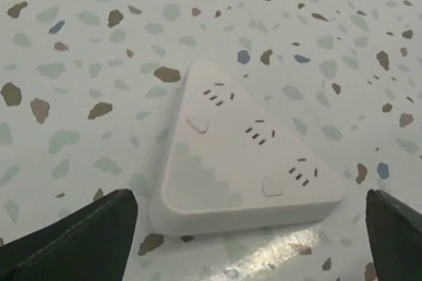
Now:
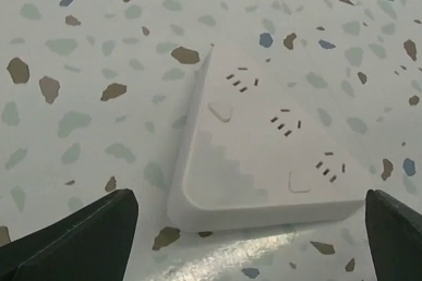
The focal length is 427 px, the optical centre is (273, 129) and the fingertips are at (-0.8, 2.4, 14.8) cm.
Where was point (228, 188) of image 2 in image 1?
[205, 193]
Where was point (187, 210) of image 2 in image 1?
[167, 216]
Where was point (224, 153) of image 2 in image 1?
[200, 162]
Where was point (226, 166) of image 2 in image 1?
[202, 173]
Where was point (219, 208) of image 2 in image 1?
[196, 212]
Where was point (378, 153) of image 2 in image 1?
[353, 158]
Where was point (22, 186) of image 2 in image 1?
[15, 200]
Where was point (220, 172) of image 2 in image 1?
[197, 180]
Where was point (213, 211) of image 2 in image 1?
[191, 215]
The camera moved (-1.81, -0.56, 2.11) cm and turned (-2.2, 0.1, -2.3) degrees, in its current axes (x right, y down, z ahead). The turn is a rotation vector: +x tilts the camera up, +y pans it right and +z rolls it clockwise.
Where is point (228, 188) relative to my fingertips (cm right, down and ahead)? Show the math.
Same point in image 1: (205, 193)
Lens distortion: small
Without the rotation = (205, 193) rotated by (2.2, -0.1, 2.3) degrees = (202, 174)
Parallax in x = 202 - 228 = -26 px
Pixels from centre = 202 - 273 = -71 px
Depth = (focal length · move right - pixels from centre · move ahead) / parallax = (427 · (-1.81) - (-71) · 2.11) / (-26) = (-772.87 - (-149.81)) / (-26) = -623.06 / (-26) = 24.0 cm
Right of the camera = (x - centre x) · depth / focal length = (228 - 273) · 24.0 / 427 = -2.5 cm
Down from the camera = (y - centre y) · depth / focal length = (188 - 129) · 24.0 / 427 = 3.3 cm
From the fingertips = (right, down, depth) - fingertips = (-2.5, 3.3, 24.0) - (-0.8, 2.4, 14.8) = (-1.7, 0.9, 9.2) cm
Is that point where the fingertips would close? no
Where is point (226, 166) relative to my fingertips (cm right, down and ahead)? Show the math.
Same point in image 1: (202, 173)
Lens distortion: small
Without the rotation = (202, 173) rotated by (2.2, -0.1, 2.3) degrees = (200, 154)
Parallax in x = 200 - 226 = -26 px
Pixels from centre = 200 - 273 = -73 px
Depth = (focal length · move right - pixels from centre · move ahead) / parallax = (427 · (-1.81) - (-73) · 2.11) / (-26) = (-772.87 - (-154.03)) / (-26) = -618.84 / (-26) = 23.8 cm
Right of the camera = (x - centre x) · depth / focal length = (226 - 273) · 23.8 / 427 = -2.6 cm
Down from the camera = (y - centre y) · depth / focal length = (166 - 129) · 23.8 / 427 = 2.1 cm
From the fingertips = (right, down, depth) - fingertips = (-2.6, 2.1, 23.8) - (-0.8, 2.4, 14.8) = (-1.8, -0.3, 9.0) cm
Is that point where the fingertips would close? no
